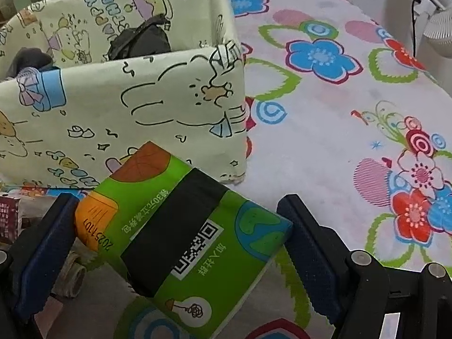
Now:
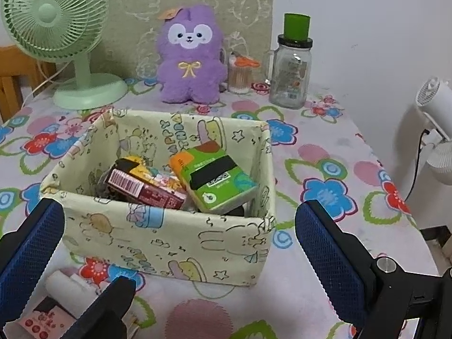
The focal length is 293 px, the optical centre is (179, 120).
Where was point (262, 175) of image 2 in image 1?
[215, 10]
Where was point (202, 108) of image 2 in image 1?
hidden
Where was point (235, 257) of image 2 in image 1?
[194, 131]
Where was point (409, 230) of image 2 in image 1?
[432, 87]
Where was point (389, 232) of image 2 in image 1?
[409, 91]
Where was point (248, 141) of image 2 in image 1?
out of view
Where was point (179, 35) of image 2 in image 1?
out of view
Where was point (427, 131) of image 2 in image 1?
[418, 0]
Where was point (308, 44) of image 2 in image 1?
out of view
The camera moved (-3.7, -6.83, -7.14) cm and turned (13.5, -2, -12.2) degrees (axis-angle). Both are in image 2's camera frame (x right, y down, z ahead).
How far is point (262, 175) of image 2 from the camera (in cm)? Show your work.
Match in image 1: (215, 10)
Lens distortion: too large to triangulate
Estimated depth ≈ 25.3 cm
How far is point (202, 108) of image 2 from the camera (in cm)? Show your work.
Match in image 1: hidden, so can't triangulate
Estimated depth ≈ 57.1 cm
